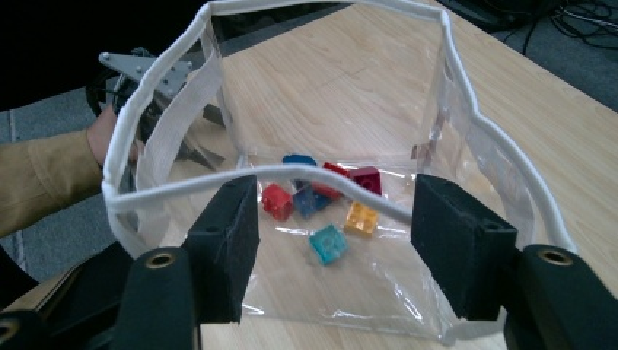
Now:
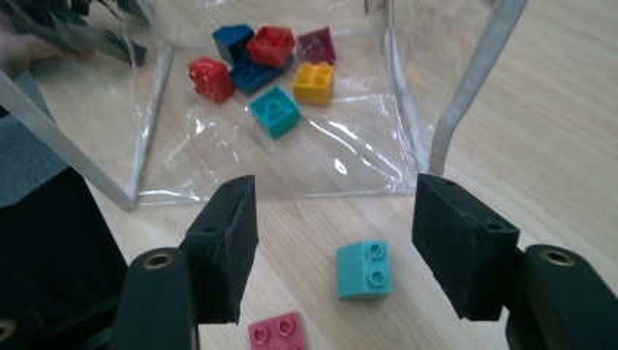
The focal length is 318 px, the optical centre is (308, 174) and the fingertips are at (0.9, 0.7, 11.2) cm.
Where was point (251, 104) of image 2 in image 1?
[310, 237]
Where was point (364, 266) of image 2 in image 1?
out of view
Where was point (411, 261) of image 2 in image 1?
out of view
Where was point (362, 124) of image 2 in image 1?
[398, 263]
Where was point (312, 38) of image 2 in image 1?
[365, 178]
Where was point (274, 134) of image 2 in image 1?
[325, 262]
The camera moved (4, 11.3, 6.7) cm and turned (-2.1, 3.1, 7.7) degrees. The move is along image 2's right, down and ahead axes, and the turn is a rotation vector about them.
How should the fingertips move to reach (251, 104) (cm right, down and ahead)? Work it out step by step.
Same point in image 1: (310, 237)
Lens distortion: small
Corrected for the turn = (310, 237) rotated by (2.1, -3.1, -7.7) degrees = (300, 225)
Shift in y = 225 - 104 = 121 px
Pixels from centre = 225 - 174 = 51 px
Depth = (focal length * move down - pixels from centre * move ahead) / shift = (318 * 11.3 - 51 * 6.7) / 121 = (3593.4 - 341.7) / 121 = 3251.7 / 121 = 26.9 cm
Right of the camera = (x - centre x) * depth / focal length = (251 - 308) * 26.9 / 318 = -4.8 cm
Down from the camera = (y - centre y) * depth / focal length = (104 - 174) * 26.9 / 318 = -5.9 cm
Offset = (right, down, depth) - fingertips = (-4.8, -5.9, 26.9) - (0.9, 0.7, 11.2) = (-5.7, -6.6, 15.7) cm
Would closing now pinch that exact spot? no
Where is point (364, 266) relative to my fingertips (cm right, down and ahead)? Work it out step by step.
Same point in image 1: out of view, so can't triangulate
Depth by eye ~ 18.9 cm
Right of the camera = (x - centre x) * depth / focal length = (364 - 308) * 18.9 / 318 = 3.3 cm
Down from the camera = (y - centre y) * depth / focal length = (266 - 174) * 18.9 / 318 = 5.5 cm
Offset = (right, down, depth) - fingertips = (3.3, 5.5, 18.9) - (0.9, 0.7, 11.2) = (2.4, 4.8, 7.7) cm
Would closing now pinch that exact spot? no
